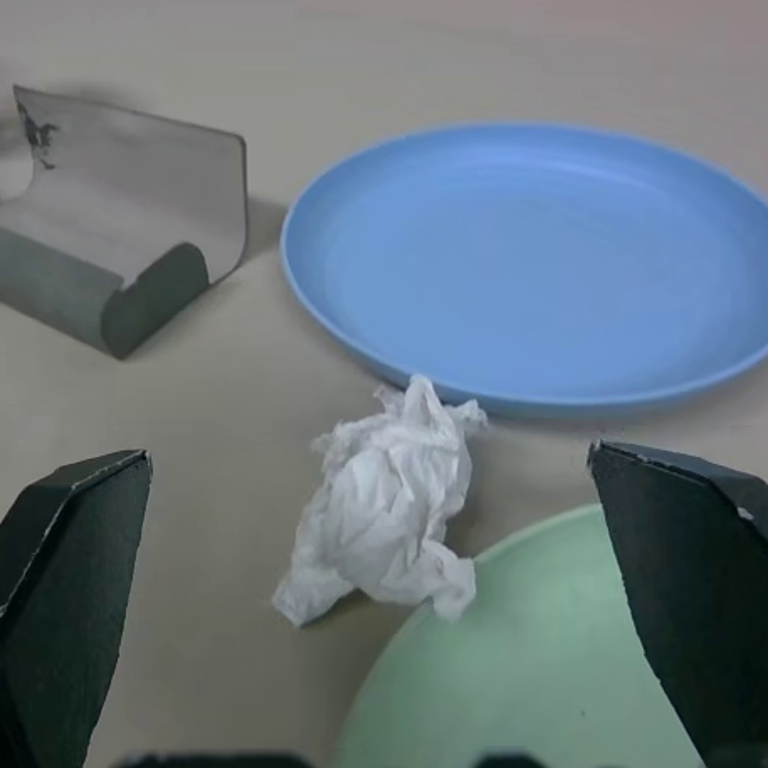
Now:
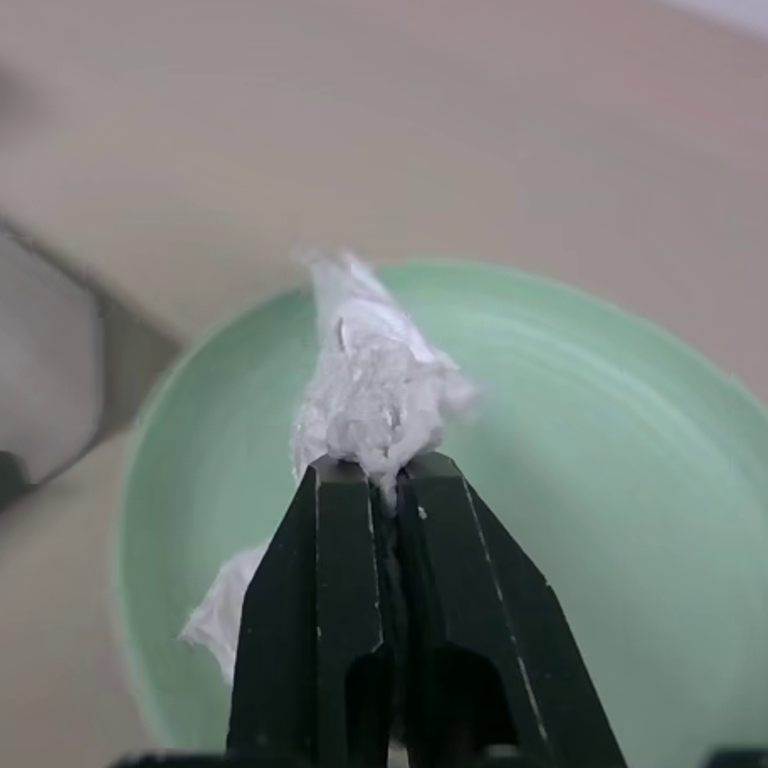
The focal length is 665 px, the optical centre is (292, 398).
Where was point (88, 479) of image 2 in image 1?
[245, 278]
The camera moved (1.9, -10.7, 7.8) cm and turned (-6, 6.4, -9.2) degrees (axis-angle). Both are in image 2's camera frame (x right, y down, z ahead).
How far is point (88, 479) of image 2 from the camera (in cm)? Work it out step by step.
Match in image 1: (245, 278)
Lens distortion: small
Corrected for the turn = (245, 278) rotated by (6, -6.4, 9.2) degrees = (194, 190)
Parallax in y = 190 - 479 = -289 px
Pixels from centre = 190 - 398 = -208 px
Depth = (focal length * move down - pixels from centre * move ahead) / parallax = (665 * (-10.7) - (-208) * 7.8) / (-289) = (-7115.5 - (-1622.4)) / (-289) = -5493.1 / (-289) = 19.0 cm
